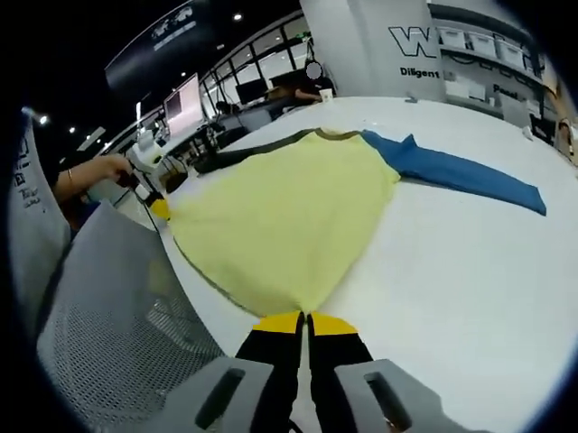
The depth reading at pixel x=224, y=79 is three hundred seventy-nine centimetres.
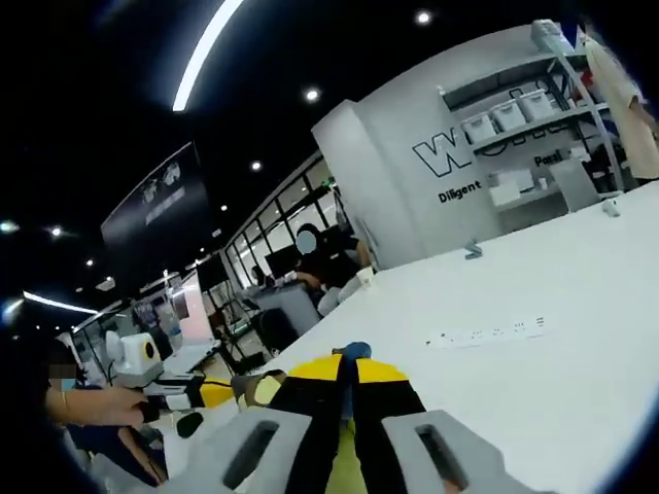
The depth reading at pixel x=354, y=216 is two hundred fifty-seven centimetres.
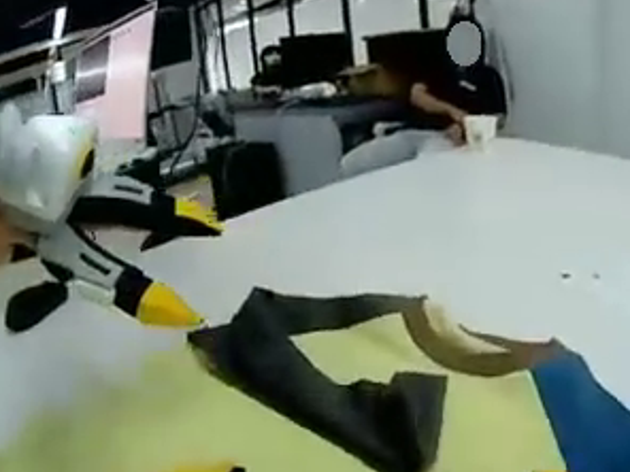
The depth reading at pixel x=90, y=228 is thirty-three centimetres.
